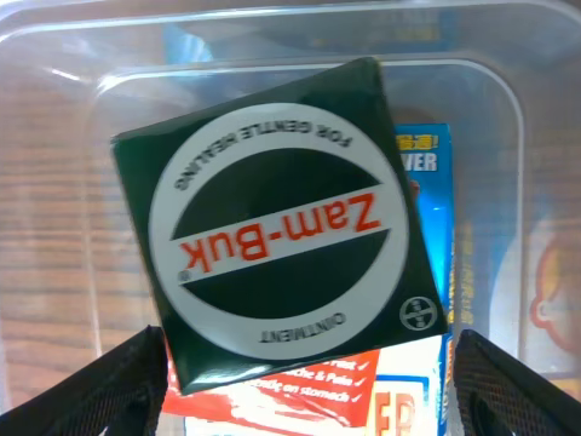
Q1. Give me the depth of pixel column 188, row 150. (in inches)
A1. 3.4 inches

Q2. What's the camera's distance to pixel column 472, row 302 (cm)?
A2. 17.1 centimeters

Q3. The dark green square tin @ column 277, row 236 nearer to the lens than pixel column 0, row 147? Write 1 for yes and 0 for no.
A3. 1

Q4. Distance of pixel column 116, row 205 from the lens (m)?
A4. 0.185 meters

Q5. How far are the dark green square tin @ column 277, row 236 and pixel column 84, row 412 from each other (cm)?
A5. 4.6 centimeters

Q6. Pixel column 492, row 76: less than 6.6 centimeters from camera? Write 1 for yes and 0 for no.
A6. 0

